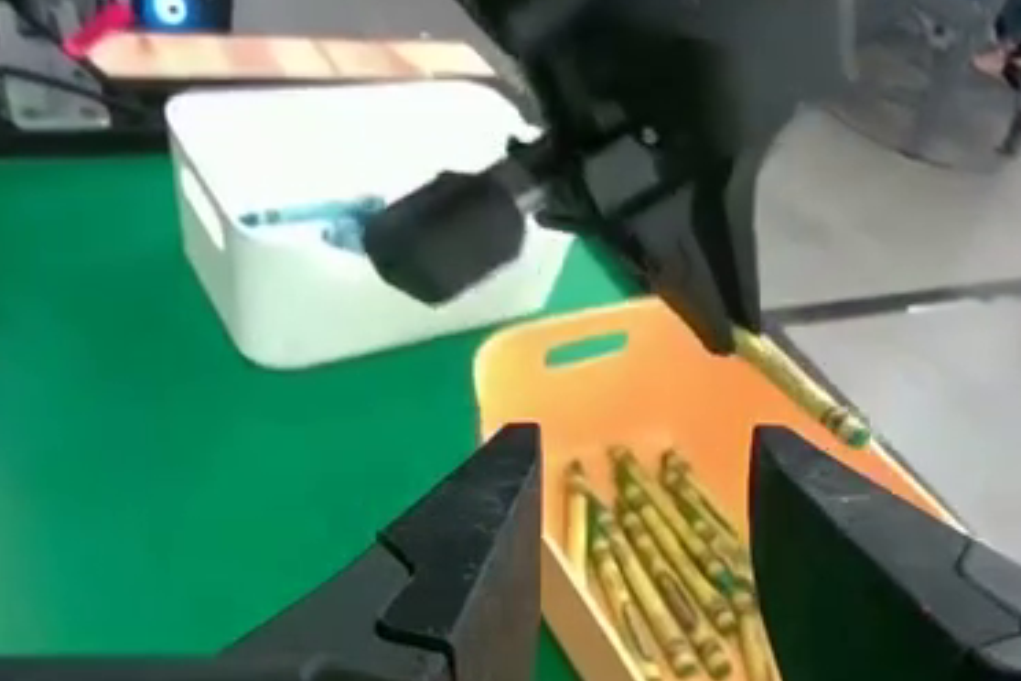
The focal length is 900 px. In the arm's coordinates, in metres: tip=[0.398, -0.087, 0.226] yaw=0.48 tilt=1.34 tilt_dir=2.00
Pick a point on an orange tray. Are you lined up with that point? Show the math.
Orange tray: pixel (605, 374)
Going straight down, the gripper lands: below the picture
Offset right in the picture ≈ 0.039 m
Offset up in the picture ≈ 0.250 m
Picture right, in the arm's axes = (cos(yaw), sin(yaw)) = (cos(0.48), sin(0.48)) = (0.887, 0.462)
Picture up, in the arm's axes = (-sin(yaw), cos(yaw)) = (-0.462, 0.887)
Move = offset right × picture right + offset up × picture up = 0.039 × (0.887, 0.462) + 0.250 × (-0.462, 0.887) = (-0.081, 0.240) m
New position = tip + move = (0.398, -0.087) + (-0.081, 0.240) = (0.317, 0.153) m
Length of the move = √((-0.081)² + 0.240²) = 0.253 m
Lined up (within 0.02 m)? 0.253 ≥ 0.02, so no
